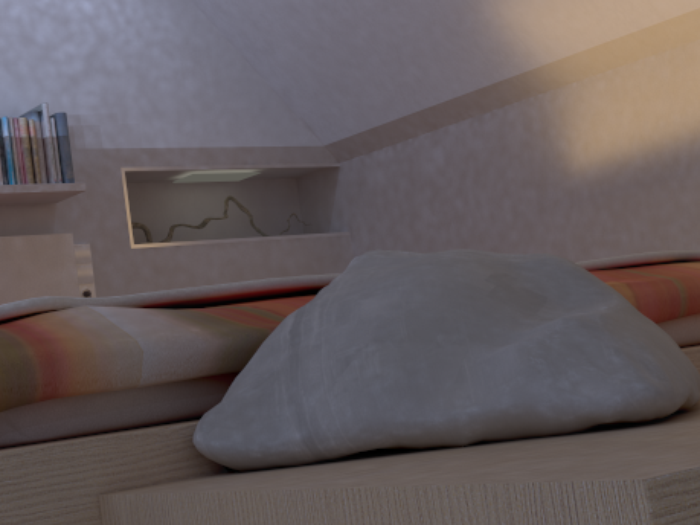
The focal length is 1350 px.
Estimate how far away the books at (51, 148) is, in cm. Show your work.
Opposite edges: (39, 104), (67, 182)
Actual size: about 28.4 cm
Size in pixels = sqrt((67 - 39)^2 + (182 - 104)^2) = 83 px
Depth = focal length * actual size / size in pixels = 1350 * 28.4 / 83 = 461.9 cm
